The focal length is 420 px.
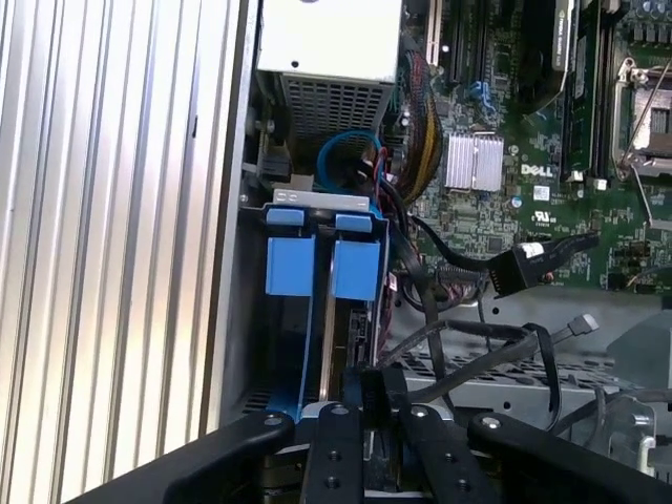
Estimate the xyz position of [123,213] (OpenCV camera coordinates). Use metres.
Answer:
(-0.178, -0.036, 0.344)

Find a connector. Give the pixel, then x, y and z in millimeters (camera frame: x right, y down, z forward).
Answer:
(515, 269), at (59, 4, 136)

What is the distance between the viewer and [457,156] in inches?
12.70

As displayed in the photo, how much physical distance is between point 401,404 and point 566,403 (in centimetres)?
17.5

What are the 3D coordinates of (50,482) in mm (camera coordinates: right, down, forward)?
(-231, 183, 332)

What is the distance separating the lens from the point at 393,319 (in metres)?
0.34

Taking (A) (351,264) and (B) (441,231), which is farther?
(B) (441,231)

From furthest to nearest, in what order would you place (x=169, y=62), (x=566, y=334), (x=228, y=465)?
(x=169, y=62) → (x=566, y=334) → (x=228, y=465)

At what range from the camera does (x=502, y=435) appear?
0.10 metres

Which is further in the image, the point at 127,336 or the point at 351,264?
the point at 127,336

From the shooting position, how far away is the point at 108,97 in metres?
0.35

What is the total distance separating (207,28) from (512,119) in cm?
26.9

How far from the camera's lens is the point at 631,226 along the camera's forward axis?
335mm

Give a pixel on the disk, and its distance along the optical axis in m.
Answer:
(335, 334), 0.195 m

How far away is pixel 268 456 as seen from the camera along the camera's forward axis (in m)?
0.10

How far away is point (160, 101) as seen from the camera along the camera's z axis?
349mm

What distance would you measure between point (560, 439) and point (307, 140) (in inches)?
8.70

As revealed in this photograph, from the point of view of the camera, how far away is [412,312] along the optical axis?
33.7 centimetres

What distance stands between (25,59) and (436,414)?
1.395 ft
